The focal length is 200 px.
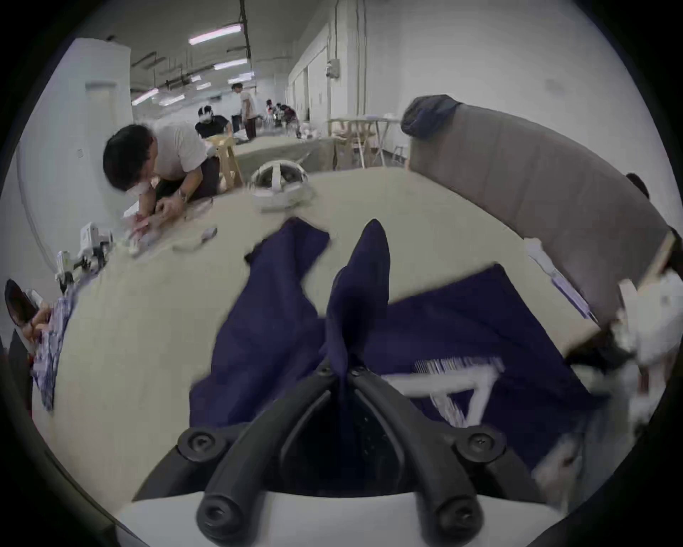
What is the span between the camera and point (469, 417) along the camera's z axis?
0.178 meters

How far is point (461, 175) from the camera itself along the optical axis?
649 mm

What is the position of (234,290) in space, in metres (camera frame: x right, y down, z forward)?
(-0.200, 0.030, 0.344)

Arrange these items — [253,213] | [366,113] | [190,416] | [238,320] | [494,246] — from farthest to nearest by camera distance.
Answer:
1. [366,113]
2. [253,213]
3. [494,246]
4. [238,320]
5. [190,416]

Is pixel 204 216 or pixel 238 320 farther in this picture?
pixel 204 216

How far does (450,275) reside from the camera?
0.371 metres

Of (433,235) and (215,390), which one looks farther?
(433,235)

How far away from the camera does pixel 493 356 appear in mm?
235

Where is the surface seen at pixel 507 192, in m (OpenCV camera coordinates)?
(0.548, -0.270, 0.490)

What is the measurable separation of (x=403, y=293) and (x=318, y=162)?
183.9 cm

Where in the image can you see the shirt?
(358, 292)

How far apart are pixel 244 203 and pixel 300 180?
21.2 cm

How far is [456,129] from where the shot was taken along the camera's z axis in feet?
1.863

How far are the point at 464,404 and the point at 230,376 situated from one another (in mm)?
309

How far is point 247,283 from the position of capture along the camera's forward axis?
34.9cm

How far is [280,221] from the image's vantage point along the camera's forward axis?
523 mm

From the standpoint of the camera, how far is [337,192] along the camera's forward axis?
66.5 centimetres

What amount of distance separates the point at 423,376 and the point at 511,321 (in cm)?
22.1
